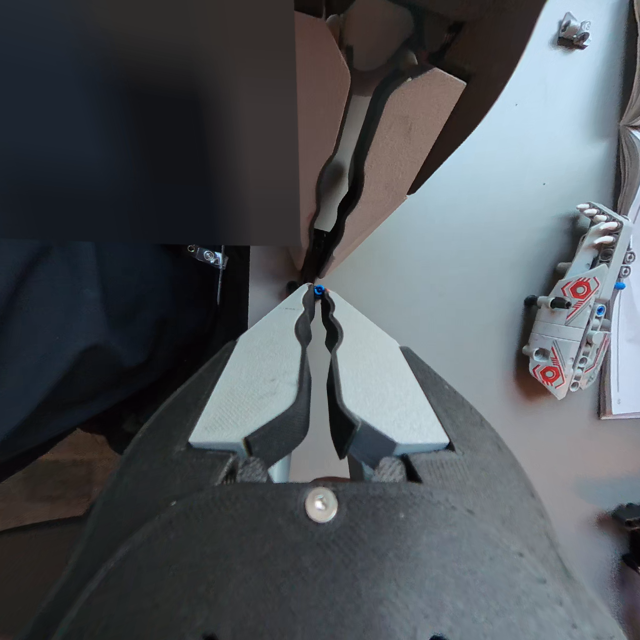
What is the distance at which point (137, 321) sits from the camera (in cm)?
21.8

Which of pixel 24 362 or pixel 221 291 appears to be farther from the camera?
pixel 221 291

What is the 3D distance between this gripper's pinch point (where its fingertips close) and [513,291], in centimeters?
13.0

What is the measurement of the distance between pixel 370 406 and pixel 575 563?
256 millimetres

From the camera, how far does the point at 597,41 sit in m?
0.171

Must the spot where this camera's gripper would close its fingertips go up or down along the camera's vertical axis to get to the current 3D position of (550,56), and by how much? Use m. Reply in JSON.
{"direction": "up", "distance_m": 0.152}

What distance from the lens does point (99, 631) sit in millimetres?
37

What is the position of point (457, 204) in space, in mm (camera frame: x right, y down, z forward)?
(87, -73, 170)

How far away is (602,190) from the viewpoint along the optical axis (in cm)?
17.7

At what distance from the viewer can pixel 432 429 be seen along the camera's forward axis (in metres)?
0.068

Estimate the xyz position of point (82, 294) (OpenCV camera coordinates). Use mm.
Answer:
(-156, -17, 176)

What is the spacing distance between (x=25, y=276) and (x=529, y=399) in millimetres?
320

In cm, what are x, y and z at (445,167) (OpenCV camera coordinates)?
(7.9, -9.5, 16.8)

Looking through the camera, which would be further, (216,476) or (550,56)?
(550,56)

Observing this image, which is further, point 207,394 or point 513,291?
point 513,291

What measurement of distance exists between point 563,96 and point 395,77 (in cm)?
16.1

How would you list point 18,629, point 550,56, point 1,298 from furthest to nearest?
point 18,629
point 550,56
point 1,298

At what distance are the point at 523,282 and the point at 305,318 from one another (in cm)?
15.7

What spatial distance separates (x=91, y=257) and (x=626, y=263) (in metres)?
0.331

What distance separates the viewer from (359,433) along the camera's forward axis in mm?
69

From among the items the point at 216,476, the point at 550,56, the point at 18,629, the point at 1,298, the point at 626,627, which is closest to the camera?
the point at 216,476

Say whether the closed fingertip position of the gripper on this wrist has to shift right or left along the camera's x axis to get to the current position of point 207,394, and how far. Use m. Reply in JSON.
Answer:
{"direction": "left", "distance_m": 0.031}

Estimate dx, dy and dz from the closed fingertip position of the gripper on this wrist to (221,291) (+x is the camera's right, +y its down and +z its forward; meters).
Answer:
(-0.108, -0.017, 0.144)

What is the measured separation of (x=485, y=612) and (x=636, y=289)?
0.244 m

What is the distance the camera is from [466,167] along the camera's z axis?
0.555ft

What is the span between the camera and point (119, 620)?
0.037 metres

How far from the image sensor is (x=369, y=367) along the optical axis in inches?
3.40
